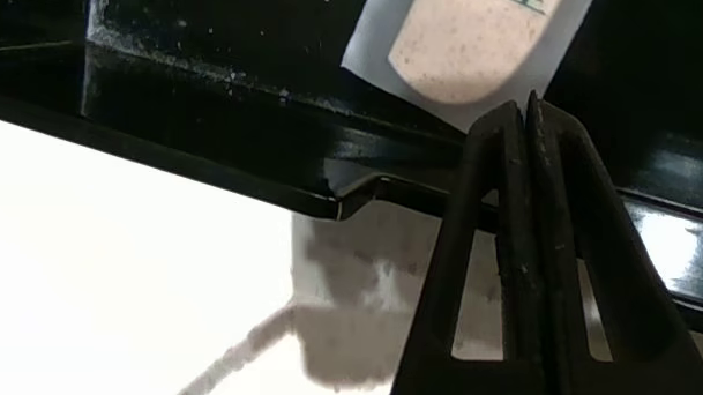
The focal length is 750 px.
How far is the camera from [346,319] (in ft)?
0.582

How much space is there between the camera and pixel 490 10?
144mm

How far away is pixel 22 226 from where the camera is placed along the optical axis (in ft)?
0.657

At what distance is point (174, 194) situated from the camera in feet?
0.603

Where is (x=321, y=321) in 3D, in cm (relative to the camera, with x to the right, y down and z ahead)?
(-0.6, 2.9, 18.0)

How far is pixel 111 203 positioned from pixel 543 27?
11.1 cm

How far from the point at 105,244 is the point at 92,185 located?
15 millimetres

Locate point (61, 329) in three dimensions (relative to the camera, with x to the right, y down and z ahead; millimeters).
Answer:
(-72, 33, 204)

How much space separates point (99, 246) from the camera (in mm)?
194

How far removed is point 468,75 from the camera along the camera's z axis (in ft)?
0.488

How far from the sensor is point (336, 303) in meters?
0.177

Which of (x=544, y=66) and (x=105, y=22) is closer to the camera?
(x=544, y=66)

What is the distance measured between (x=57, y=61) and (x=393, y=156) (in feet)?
0.237

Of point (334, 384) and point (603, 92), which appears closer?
point (603, 92)

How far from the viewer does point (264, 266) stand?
181 millimetres

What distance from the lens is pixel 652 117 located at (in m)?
0.141

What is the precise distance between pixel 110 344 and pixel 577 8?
14.1cm

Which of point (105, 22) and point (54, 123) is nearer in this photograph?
point (54, 123)

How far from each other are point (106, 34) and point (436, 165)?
8.5 cm

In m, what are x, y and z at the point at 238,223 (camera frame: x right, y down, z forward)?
(-0.025, 0.006, 0.180)

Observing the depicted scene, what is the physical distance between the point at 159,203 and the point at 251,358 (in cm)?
4.3
